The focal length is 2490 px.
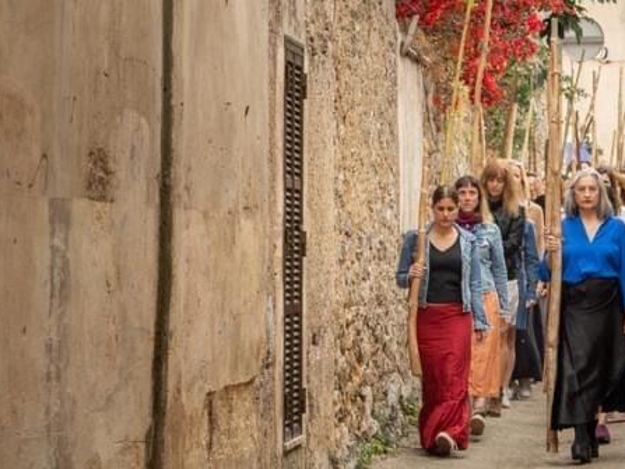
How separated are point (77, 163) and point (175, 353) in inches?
63.8

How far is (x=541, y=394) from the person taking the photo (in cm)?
2288

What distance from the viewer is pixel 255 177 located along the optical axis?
10678 millimetres

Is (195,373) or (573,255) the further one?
(573,255)

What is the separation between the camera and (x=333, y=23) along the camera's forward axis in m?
14.4

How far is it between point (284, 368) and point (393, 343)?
6190 millimetres

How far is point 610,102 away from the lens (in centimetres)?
5531

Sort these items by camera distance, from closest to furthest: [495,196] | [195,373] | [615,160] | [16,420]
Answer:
[16,420] → [195,373] → [495,196] → [615,160]

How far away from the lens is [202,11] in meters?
9.40

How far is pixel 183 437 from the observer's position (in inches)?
362

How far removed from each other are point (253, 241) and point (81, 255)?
319 cm

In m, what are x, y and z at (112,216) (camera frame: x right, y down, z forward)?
(-0.64, -0.06, 7.97)

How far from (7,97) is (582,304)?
33.6 ft

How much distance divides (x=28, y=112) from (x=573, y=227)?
10107 millimetres

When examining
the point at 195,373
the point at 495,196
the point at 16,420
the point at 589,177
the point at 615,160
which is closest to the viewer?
the point at 16,420

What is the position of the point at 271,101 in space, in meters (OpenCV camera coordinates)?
(-0.19, -0.63, 11.82)

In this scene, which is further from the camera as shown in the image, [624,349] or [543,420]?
[543,420]

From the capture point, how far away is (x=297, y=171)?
12.8 meters

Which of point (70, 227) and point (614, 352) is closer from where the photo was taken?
point (70, 227)

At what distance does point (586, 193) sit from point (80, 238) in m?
9.23

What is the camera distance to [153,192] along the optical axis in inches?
337

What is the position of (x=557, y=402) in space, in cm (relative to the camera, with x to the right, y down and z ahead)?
(160, 110, 1629)

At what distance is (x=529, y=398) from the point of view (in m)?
22.1
